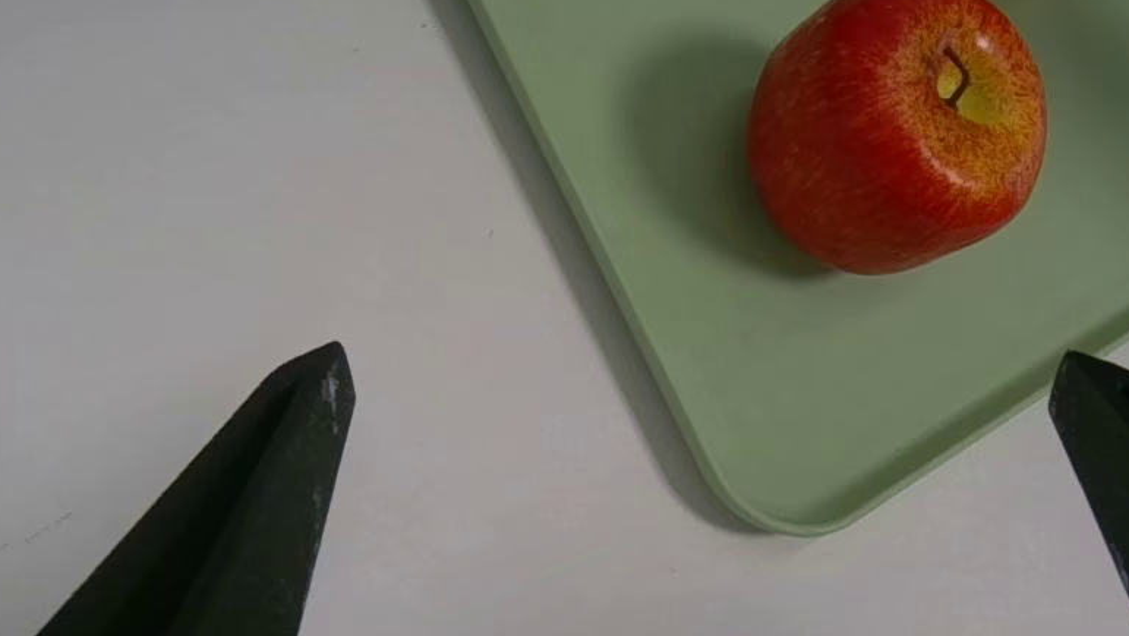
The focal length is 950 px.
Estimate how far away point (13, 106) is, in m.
0.221
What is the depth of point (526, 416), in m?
0.256
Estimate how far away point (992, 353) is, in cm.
31.8
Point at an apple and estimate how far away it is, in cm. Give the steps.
Pixel: (898, 104)
Endpoints: (755, 180), (1035, 65)
Apparent span = sqrt((1035 - 755)**2 + (180 - 65)**2) = 303 px
Actual span ~ 8.0 cm
Depth = focal length * actual span / apparent span = 950 * 8.0 / 303 = 25.1 cm
